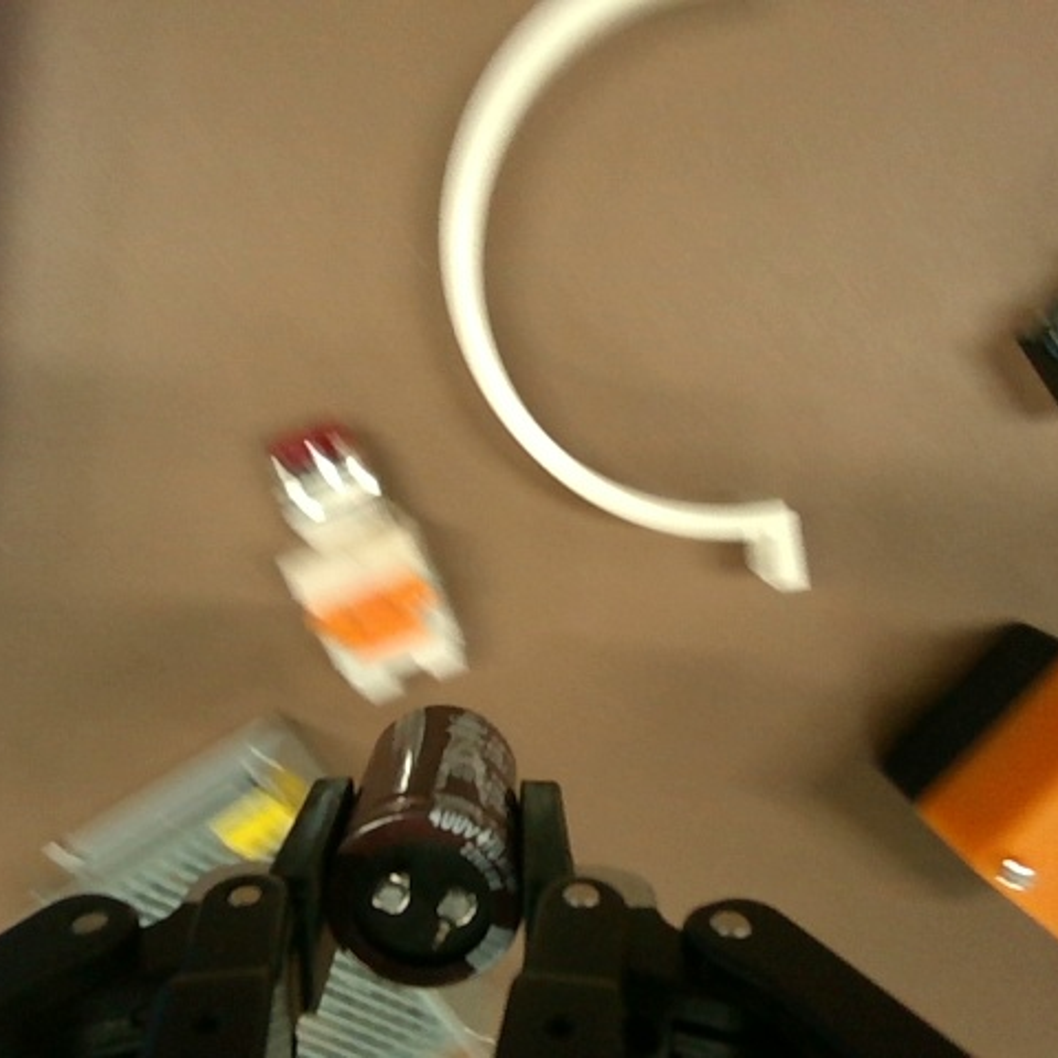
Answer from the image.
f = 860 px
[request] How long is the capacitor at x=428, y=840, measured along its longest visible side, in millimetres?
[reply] 47 millimetres.
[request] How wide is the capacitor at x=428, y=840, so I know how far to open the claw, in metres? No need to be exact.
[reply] 0.03 metres.
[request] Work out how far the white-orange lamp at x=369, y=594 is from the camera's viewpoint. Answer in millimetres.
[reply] 248 millimetres.
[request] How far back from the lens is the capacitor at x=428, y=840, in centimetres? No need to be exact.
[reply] 12 centimetres.
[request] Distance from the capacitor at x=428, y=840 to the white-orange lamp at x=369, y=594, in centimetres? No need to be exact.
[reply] 13 centimetres.
